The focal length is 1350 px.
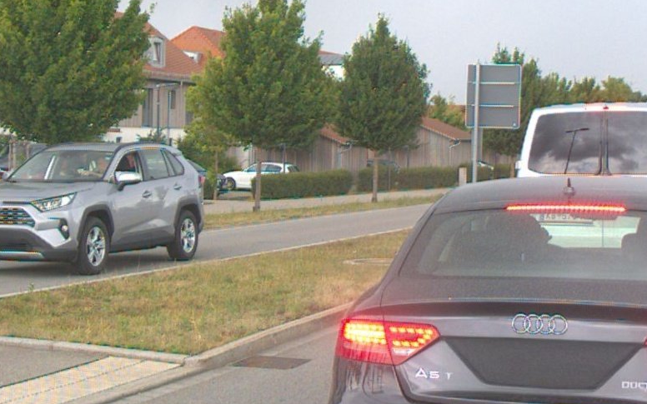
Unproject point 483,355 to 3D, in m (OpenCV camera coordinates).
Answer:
(0.55, 0.50, 4.71)

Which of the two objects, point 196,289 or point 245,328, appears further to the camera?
point 196,289

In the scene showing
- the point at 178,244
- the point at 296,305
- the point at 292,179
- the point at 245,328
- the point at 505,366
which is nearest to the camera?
the point at 505,366

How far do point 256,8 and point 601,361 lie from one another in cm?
3809

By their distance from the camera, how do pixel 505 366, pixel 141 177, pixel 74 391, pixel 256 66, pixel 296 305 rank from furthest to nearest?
pixel 256 66, pixel 141 177, pixel 296 305, pixel 74 391, pixel 505 366

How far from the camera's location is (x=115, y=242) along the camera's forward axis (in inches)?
688

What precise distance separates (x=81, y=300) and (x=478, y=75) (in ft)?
169

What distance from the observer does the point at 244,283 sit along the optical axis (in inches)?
585

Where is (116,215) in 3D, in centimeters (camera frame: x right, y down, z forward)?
(-269, 17, 1737)

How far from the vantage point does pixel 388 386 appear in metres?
4.83

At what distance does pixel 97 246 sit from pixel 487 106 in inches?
1873

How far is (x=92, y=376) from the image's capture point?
915 centimetres

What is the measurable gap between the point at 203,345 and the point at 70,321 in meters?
1.69

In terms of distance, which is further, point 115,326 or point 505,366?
point 115,326

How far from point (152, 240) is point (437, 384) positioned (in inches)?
549

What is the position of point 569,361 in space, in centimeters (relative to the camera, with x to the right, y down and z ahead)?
(83, 51, 465)

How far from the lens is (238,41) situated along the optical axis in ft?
136

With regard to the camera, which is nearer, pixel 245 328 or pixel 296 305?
pixel 245 328

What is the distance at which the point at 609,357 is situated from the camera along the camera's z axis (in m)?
4.69

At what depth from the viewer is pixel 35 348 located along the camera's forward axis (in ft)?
33.6

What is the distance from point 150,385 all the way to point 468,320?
453 centimetres

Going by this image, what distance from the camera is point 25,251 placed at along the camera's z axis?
1651 centimetres

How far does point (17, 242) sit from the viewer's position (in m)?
16.4
